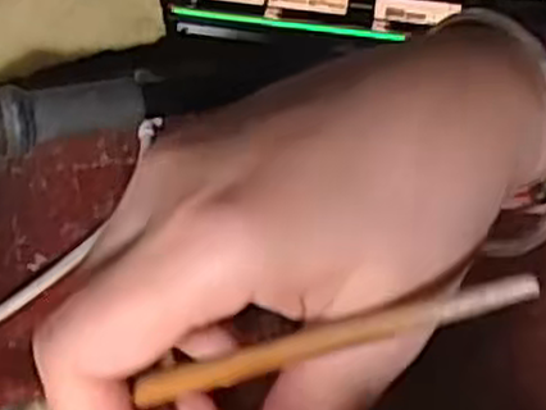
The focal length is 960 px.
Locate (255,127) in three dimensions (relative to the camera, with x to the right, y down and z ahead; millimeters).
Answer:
(-4, -18, 218)

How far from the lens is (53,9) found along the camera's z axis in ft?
1.143

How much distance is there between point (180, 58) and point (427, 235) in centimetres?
19.0

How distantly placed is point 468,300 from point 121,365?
2.99 inches

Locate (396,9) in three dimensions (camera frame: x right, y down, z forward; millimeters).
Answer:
(51, -80, 390)

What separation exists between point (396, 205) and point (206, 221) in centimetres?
4.2

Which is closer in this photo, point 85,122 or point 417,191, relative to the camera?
point 417,191

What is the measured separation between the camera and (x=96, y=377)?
0.212 meters

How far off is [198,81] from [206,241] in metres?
0.183

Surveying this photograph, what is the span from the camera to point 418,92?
0.737 feet

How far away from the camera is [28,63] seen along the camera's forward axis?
1.175ft

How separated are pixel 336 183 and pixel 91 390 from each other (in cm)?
7.0

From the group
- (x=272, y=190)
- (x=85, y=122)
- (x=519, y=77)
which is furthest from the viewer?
(x=85, y=122)

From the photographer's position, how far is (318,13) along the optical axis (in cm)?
38.8

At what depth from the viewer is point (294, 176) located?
20.8 cm

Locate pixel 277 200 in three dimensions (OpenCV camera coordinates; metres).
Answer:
(0.001, -0.001, 0.205)

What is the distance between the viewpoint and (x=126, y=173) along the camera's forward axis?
34.5cm

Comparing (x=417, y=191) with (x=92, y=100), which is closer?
(x=417, y=191)

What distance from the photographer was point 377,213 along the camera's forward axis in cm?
21.1

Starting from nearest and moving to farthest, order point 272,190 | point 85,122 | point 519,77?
point 272,190 < point 519,77 < point 85,122

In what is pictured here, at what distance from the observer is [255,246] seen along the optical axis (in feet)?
0.667

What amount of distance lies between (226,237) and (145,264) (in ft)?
0.061
